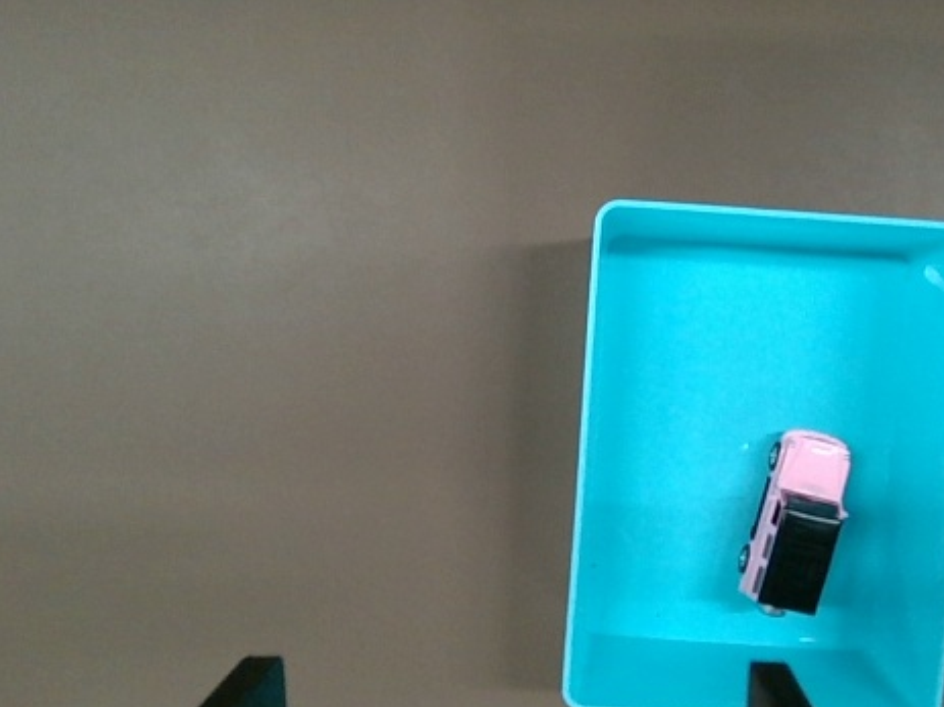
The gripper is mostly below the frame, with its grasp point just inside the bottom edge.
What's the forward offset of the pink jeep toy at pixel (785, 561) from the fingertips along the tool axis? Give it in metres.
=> 0.361
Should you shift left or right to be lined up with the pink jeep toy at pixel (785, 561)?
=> right
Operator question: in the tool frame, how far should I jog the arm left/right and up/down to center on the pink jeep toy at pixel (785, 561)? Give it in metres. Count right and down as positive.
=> (0.157, 0.098)
